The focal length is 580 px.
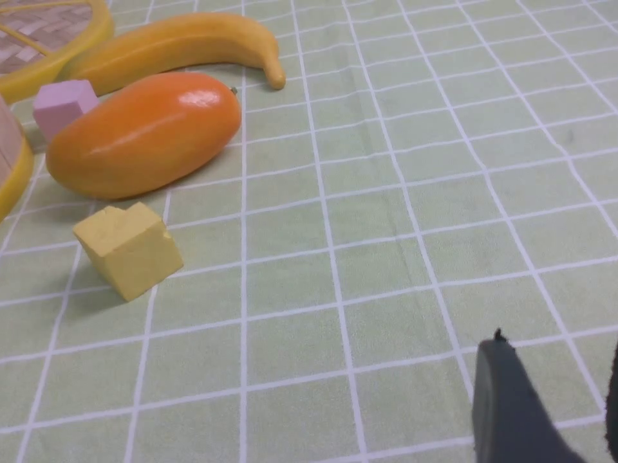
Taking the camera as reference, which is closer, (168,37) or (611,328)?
(611,328)

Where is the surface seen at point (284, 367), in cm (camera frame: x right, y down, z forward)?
(-1.1, 6.2, 26.3)

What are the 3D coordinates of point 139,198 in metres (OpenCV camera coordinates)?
(-0.107, -0.021, 0.375)

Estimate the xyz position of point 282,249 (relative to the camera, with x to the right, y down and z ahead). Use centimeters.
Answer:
(-1.5, 1.0, 32.0)

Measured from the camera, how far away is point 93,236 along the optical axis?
0.981ft

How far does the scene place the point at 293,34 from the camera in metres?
0.514

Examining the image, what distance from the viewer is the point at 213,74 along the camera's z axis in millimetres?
482

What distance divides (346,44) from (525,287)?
287 mm

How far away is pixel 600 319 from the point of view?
0.834 ft

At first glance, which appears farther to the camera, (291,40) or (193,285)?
(291,40)

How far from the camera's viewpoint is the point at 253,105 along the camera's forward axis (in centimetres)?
43.8

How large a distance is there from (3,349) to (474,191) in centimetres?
26.2

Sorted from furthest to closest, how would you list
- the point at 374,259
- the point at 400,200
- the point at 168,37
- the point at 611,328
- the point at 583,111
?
1. the point at 168,37
2. the point at 583,111
3. the point at 400,200
4. the point at 374,259
5. the point at 611,328

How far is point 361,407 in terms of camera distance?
9.54 inches

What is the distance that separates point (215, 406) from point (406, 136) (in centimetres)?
21.2

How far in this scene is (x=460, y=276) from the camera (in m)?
0.284

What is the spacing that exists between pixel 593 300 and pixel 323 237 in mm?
139

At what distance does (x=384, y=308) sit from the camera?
0.915 ft

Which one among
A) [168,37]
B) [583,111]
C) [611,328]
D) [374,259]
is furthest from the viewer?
[168,37]

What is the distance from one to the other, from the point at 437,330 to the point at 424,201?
0.297ft

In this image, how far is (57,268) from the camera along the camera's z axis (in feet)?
1.112

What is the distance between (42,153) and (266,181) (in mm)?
180

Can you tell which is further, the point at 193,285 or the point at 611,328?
the point at 193,285
